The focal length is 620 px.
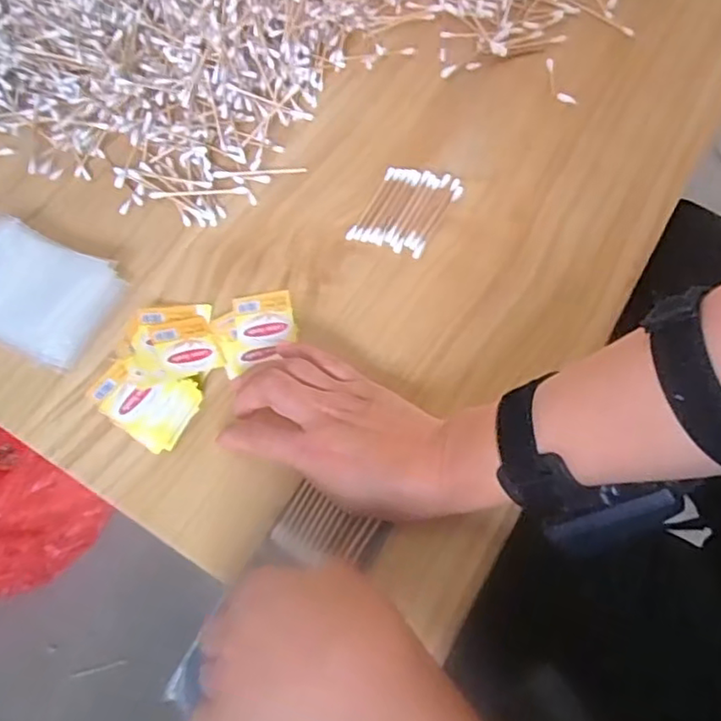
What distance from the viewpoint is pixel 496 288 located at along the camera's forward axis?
16.85 inches

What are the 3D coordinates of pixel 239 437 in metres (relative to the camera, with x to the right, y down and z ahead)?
(-0.070, 0.045, 0.361)

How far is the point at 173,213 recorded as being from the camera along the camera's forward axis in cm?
46.6

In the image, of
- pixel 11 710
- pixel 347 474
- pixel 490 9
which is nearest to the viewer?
pixel 347 474

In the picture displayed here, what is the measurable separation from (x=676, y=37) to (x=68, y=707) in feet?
3.278

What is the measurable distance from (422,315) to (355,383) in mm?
85

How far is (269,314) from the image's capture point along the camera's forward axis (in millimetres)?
427

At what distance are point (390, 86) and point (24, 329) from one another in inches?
13.41

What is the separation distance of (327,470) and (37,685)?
0.717m

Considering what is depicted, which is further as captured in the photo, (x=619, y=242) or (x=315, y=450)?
(x=619, y=242)

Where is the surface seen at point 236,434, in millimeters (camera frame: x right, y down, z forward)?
(-72, 43, 363)

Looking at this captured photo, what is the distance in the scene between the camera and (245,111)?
504mm

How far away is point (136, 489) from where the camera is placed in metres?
0.379

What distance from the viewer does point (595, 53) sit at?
523mm

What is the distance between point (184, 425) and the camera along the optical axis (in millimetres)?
391

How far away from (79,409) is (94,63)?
305 millimetres

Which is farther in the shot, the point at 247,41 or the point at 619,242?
the point at 247,41

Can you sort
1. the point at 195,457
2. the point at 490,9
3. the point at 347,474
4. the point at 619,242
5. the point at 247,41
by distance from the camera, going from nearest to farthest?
the point at 347,474
the point at 195,457
the point at 619,242
the point at 247,41
the point at 490,9

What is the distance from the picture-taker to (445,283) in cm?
43.5

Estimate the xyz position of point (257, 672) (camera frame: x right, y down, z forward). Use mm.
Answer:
(-43, 130, 259)

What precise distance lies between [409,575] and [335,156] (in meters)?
0.314

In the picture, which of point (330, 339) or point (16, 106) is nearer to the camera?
point (330, 339)

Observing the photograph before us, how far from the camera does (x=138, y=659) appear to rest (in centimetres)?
83.4
